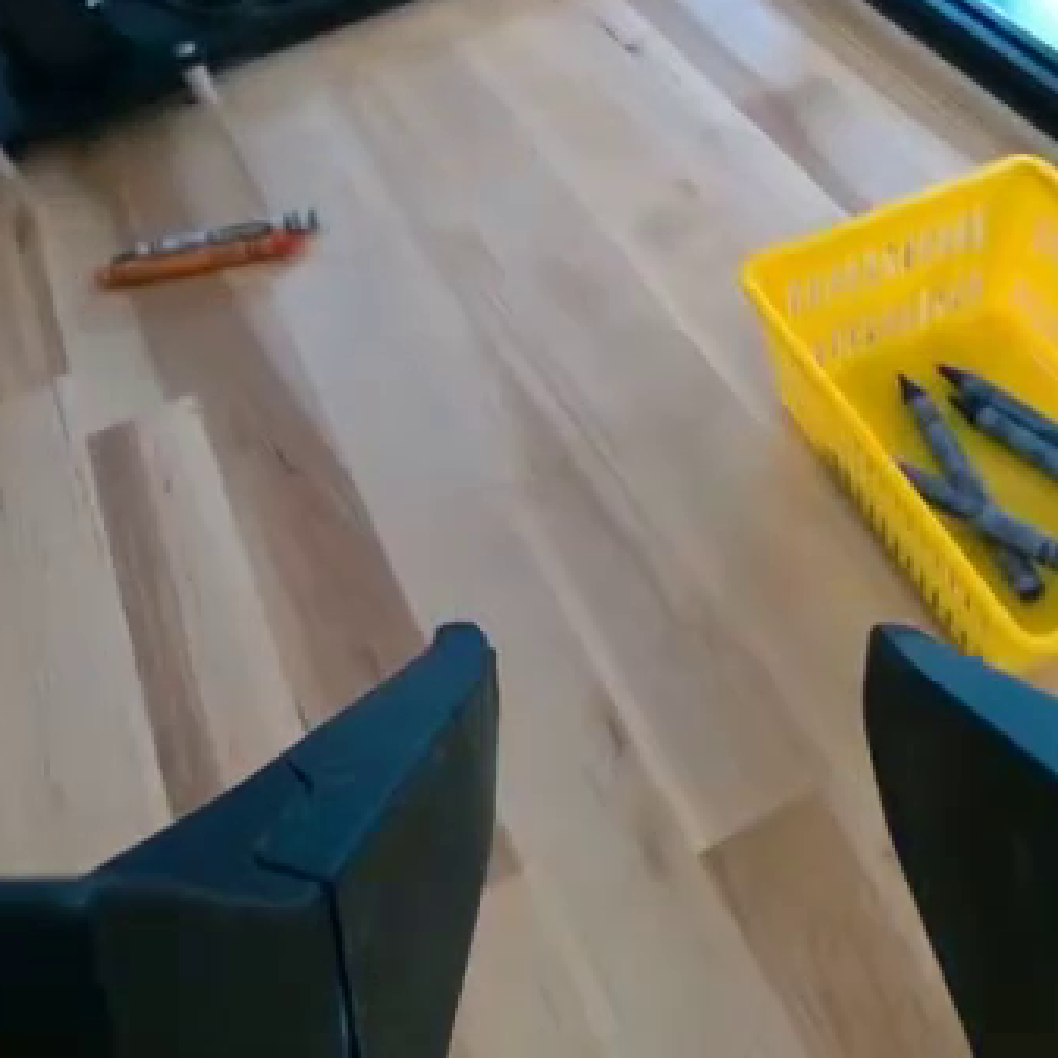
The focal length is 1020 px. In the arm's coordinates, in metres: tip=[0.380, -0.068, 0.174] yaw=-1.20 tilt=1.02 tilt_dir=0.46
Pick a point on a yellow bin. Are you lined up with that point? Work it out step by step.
Yellow bin: at (990, 277)
Going straight down, the gripper lands at: (746, 1013)
Offset right in the image ~ 0.106 m
Offset up in the image ~ 0.228 m
Image right, in the arm's axes = (cos(yaw), sin(yaw)) = (cos(-1.20), sin(-1.20)) = (0.362, -0.932)
Image up, in the arm's axes = (-sin(yaw), cos(yaw)) = (0.932, 0.362)
Move = offset right * image right + offset up * image up = 0.106 * (0.362, -0.932) + 0.228 * (0.932, 0.362) = (0.251, -0.016) m
Target = tip + move = (0.380, -0.068) + (0.251, -0.016) = (0.631, -0.084) m
Length of the move = sqrt(0.251**2 + (-0.016)**2) = 0.252 m
Lined up (within 0.02 m)? 0.252 >= 0.02, so no
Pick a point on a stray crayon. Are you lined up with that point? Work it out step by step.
Stray crayon: at (974, 387)
Going straight down, the gripper lands at: (746, 1013)
Offset right in the image ~ 0.093 m
Offset up in the image ~ 0.187 m
Image right, in the arm's axes = (cos(yaw), sin(yaw)) = (cos(-1.20), sin(-1.20)) = (0.362, -0.932)
Image up, in the arm's axes = (-sin(yaw), cos(yaw)) = (0.932, 0.362)
Move = offset right * image right + offset up * image up = 0.093 * (0.362, -0.932) + 0.187 * (0.932, 0.362) = (0.208, -0.019) m
Target = tip + move = (0.380, -0.068) + (0.208, -0.019) = (0.588, -0.087) m
Length of the move = sqrt(0.208**2 + (-0.019)**2) = 0.209 m
Lined up (within 0.02 m)? 0.209 >= 0.02, so no
